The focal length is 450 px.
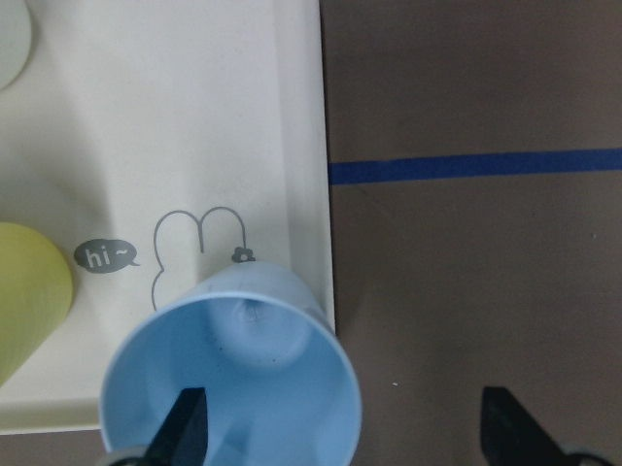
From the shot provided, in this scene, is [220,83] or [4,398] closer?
[220,83]

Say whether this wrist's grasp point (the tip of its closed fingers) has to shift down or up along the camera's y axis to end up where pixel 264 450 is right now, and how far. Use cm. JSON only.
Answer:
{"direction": "down", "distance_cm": 2.2}

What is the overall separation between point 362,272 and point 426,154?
0.062 metres

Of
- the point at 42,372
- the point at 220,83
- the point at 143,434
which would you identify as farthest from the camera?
the point at 42,372

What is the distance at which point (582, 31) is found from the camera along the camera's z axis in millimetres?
197

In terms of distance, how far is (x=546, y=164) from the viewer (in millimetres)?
208

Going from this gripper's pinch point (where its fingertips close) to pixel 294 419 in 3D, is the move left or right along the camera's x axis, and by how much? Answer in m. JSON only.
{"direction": "left", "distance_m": 0.020}

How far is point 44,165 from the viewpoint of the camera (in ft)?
0.653

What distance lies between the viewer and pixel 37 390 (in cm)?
21.9

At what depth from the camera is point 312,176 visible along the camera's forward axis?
201 millimetres

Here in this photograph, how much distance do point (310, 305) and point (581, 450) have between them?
0.578 ft

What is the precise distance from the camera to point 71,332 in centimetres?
21.4

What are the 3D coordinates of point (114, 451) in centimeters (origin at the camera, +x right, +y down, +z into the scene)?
(-5.9, 6.4, 13.3)

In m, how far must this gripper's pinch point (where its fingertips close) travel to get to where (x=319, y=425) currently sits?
0.016

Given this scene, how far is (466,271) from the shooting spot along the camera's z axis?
0.215m

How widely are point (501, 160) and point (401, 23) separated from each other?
0.076 meters

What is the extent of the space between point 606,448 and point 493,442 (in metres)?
0.149

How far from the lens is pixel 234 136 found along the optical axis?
0.200m

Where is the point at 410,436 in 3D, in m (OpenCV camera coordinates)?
(0.050, 0.103, 0.231)

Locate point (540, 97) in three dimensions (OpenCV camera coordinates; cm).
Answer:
(10.2, -6.2, 20.2)

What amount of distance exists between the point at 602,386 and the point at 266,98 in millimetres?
219

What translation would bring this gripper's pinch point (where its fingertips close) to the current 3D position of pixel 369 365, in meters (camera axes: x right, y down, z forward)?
(0.015, 0.007, 0.063)

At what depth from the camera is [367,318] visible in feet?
0.717

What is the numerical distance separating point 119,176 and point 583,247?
21.9cm

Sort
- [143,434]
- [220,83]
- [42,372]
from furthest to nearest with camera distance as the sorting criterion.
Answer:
[42,372], [220,83], [143,434]

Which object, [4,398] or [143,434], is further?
[4,398]

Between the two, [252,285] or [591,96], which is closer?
[252,285]
